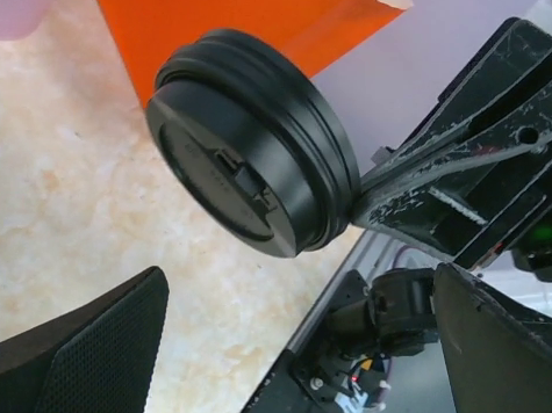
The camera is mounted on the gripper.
the point at column 421, row 71 camera range (centimeters): 72.2
the point at column 527, row 169 distance to camera (centimeters): 20.9
depth to the point at column 514, row 26 (centimeters): 21.2
the point at column 215, row 198 observed depth (centimeters): 19.0
front-most of the point at column 126, row 42, the point at column 470, row 260: point at column 470, row 260
distance from the point at column 514, row 26 to the point at column 470, row 260 (centimeters): 10.5
distance between the point at column 527, row 169 and the point at column 126, row 42 (centimeters): 45.4
